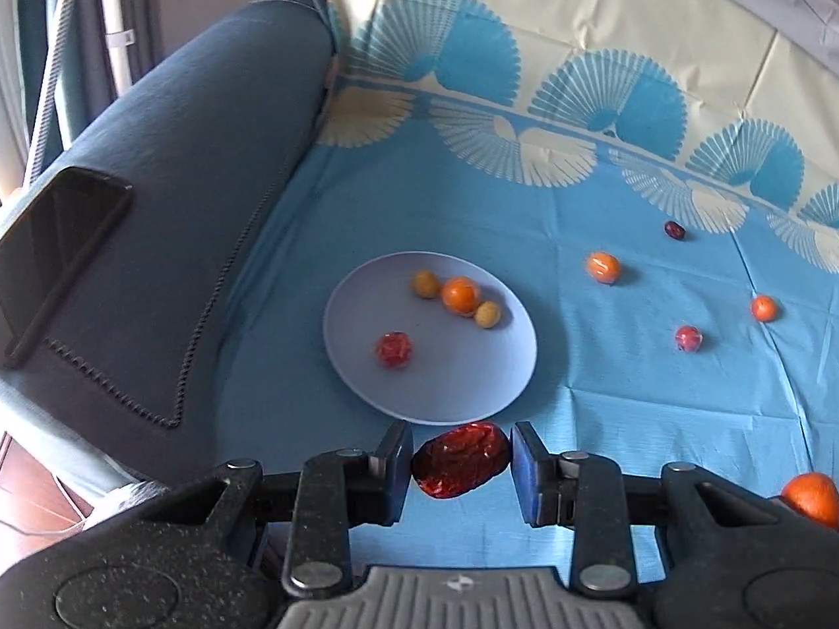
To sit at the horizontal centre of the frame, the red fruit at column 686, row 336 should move left.
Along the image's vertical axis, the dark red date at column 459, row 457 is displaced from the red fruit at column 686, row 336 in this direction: down.
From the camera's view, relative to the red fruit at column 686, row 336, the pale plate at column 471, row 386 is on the left.
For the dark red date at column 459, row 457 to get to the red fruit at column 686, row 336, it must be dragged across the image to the right.
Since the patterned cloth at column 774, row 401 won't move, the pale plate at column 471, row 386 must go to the right in the image to meet it.
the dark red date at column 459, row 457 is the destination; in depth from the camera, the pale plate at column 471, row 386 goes closer
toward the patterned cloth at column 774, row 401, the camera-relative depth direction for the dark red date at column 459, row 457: farther
